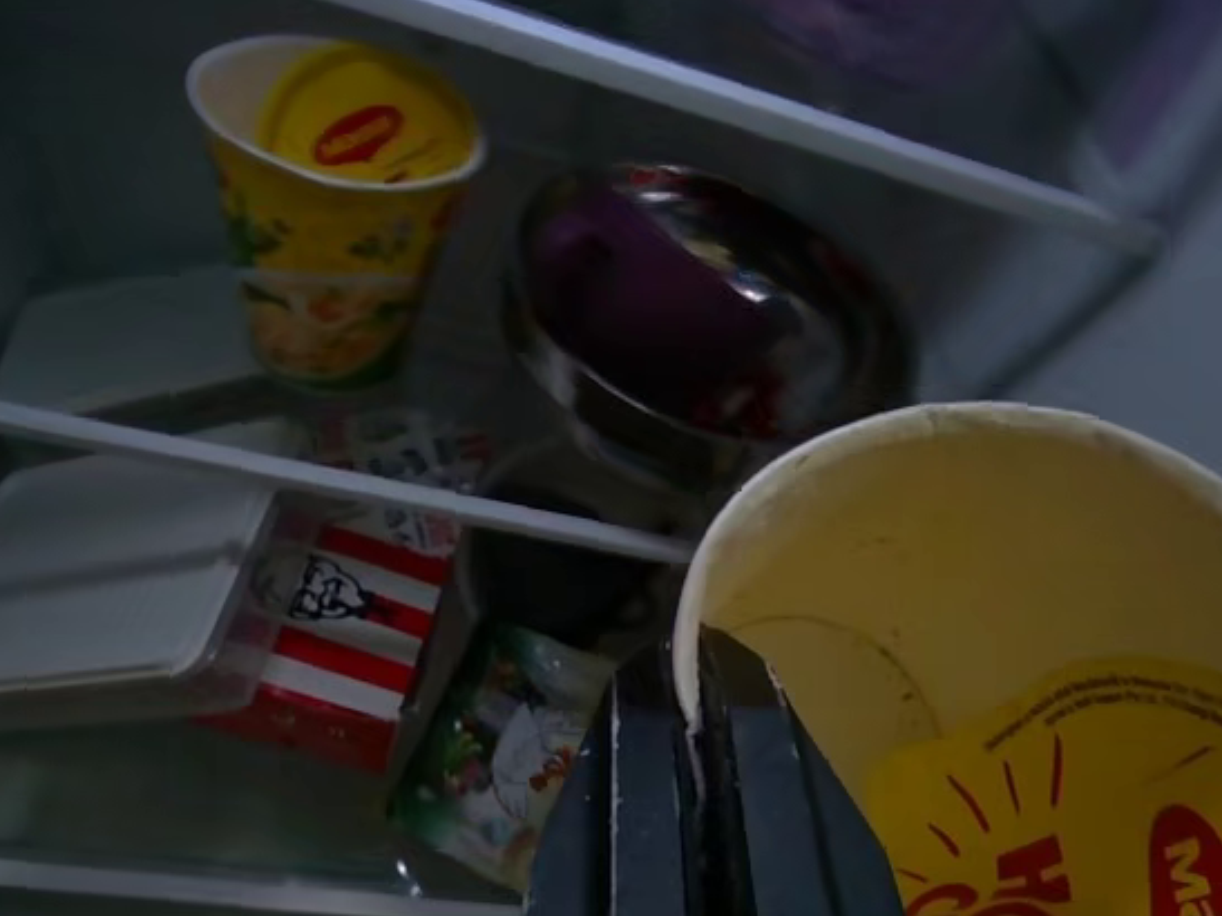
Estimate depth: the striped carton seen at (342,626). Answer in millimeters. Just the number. 508
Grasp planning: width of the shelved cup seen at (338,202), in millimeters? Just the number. 96
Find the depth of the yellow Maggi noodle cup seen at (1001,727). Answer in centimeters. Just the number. 14.4
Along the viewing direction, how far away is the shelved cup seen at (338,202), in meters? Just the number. 0.313
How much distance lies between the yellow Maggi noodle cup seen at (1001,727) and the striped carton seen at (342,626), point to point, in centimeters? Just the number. 42.0
